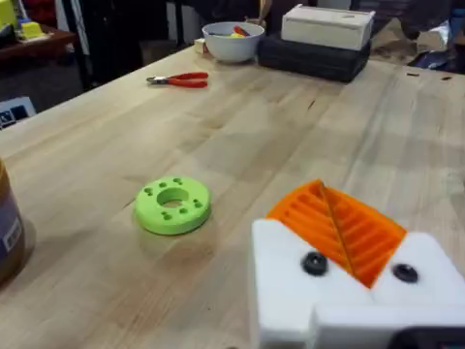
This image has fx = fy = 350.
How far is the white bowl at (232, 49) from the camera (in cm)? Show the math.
Actual size ≈ 12.4 cm
Edges: (205, 42), (258, 42)
Apparent size = 258 - 205 = 53 px
Distance from the camera = focal length × actual size / apparent size = 350 × 12.4 / 53 = 81.9 cm
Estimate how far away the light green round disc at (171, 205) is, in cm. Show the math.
Actual size ≈ 8.6 cm
Edges: (135, 205), (209, 205)
Apparent size = 209 - 135 = 74 px
Distance from the camera = focal length × actual size / apparent size = 350 × 8.6 / 74 = 40.7 cm
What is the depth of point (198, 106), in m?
0.677
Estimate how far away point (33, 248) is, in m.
0.381
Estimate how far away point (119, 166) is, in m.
0.509
